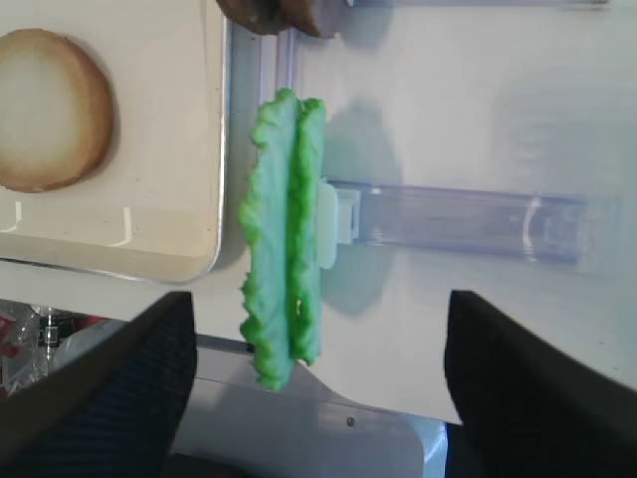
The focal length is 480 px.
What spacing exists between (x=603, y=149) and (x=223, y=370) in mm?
429

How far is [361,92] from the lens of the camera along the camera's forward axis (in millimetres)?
262

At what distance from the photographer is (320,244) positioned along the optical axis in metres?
0.22

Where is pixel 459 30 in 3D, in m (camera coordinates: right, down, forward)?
(0.070, -0.097, 0.247)

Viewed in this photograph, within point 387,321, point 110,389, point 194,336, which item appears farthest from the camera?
point 387,321

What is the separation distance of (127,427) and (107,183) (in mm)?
244

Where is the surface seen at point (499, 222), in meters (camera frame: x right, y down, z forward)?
(0.093, -0.001, 0.255)

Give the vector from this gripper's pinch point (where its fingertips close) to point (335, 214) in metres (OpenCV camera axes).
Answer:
(0.007, -0.029, 0.099)

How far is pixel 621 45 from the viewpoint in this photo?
0.23m

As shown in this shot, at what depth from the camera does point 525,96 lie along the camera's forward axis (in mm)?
244

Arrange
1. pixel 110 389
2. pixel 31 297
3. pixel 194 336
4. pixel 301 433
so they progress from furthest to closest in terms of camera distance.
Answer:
pixel 301 433 → pixel 31 297 → pixel 194 336 → pixel 110 389

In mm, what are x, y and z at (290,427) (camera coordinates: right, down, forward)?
(-34, 220, 527)

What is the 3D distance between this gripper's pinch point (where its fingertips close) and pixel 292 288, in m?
0.06

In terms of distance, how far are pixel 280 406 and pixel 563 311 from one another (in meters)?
0.35

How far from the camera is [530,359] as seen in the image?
8.5cm

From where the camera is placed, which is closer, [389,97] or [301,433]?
[389,97]

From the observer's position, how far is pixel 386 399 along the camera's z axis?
0.28 m

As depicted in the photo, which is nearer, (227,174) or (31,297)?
(227,174)

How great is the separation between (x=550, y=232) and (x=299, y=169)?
5.70 inches

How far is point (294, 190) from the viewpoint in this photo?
0.18m

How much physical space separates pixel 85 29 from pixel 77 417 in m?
0.29

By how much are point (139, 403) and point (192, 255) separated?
0.688ft

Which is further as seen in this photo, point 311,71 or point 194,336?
point 311,71

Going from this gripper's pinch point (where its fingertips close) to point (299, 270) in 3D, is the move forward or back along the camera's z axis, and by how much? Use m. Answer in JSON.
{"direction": "forward", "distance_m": 0.054}

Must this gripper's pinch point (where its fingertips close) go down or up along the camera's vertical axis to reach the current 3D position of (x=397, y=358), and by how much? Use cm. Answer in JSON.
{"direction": "down", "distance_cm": 5.2}

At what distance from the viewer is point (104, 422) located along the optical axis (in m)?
0.07

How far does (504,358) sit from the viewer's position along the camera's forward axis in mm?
90
